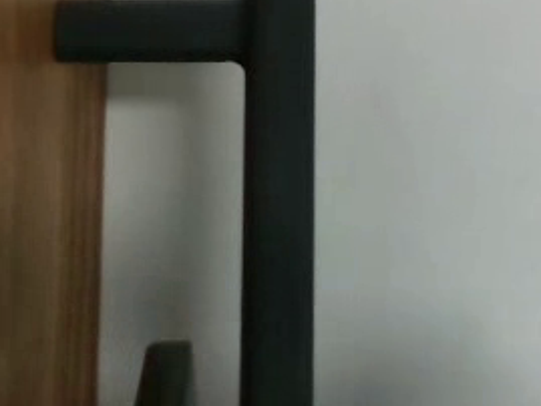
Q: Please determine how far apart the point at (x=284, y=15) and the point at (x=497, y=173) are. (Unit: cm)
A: I get 8.1 centimetres.
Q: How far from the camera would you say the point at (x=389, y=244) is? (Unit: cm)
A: The depth is 30.1 centimetres.
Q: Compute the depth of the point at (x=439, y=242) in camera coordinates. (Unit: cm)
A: Estimated at 30.0 centimetres.
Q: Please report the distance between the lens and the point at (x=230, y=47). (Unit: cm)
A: Looks like 25.3 centimetres.
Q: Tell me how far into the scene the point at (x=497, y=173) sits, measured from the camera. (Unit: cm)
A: Looks like 30.2 centimetres.
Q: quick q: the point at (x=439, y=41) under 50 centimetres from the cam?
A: Yes.
